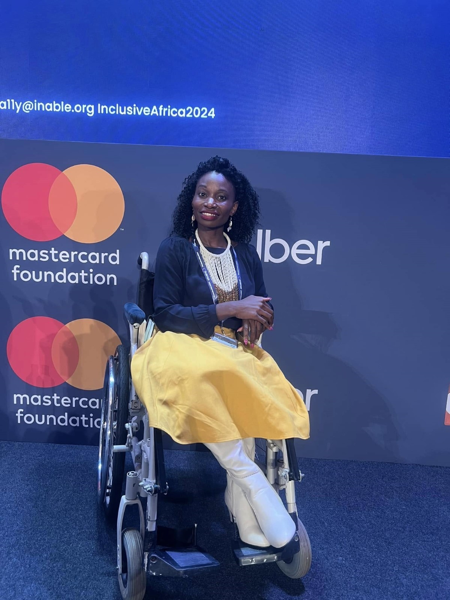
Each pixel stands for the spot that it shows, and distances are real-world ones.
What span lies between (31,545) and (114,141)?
245cm

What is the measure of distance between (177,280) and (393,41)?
2.41m

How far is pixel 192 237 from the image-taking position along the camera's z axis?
191 cm

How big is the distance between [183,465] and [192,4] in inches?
116

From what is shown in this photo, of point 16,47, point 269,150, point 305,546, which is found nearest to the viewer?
point 305,546

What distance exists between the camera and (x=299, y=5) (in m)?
2.86

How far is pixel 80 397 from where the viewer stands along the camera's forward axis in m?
2.46

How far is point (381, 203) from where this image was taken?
226cm

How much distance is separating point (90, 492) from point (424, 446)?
1.87 metres

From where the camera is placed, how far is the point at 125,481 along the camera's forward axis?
216cm

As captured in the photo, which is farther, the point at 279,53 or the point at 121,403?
the point at 279,53

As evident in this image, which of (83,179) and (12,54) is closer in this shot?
(83,179)

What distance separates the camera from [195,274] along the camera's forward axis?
70.1 inches

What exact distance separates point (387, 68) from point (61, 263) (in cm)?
250

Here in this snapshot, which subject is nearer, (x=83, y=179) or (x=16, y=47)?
(x=83, y=179)

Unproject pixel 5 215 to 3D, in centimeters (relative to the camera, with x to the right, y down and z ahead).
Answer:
(-116, -45, 224)

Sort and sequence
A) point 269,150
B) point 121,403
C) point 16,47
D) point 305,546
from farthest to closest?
point 16,47 > point 269,150 > point 121,403 > point 305,546

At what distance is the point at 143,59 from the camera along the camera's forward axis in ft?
9.44

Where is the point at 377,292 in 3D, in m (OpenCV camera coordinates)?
(0.84, -0.04, 2.34)

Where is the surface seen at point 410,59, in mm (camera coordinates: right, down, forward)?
(1260, -1632, 2885)

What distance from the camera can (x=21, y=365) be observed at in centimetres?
241

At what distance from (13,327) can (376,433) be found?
2.16 meters

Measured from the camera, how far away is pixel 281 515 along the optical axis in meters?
1.39
